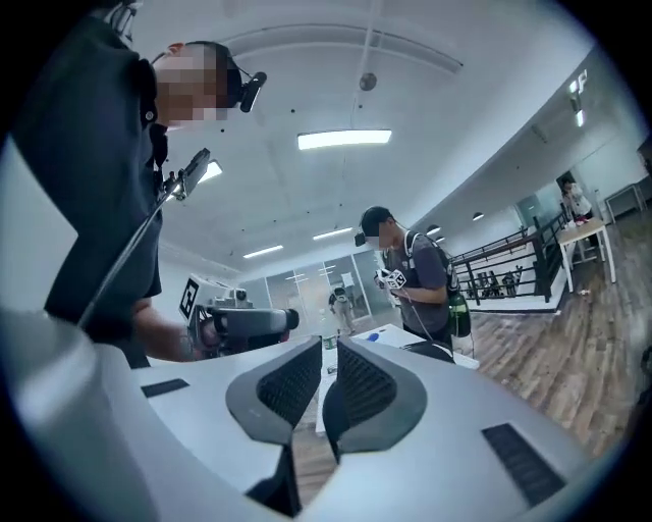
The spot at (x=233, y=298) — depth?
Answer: 0.7 feet
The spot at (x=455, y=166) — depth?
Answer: 6.1 feet
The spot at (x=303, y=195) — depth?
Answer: 11.7 feet
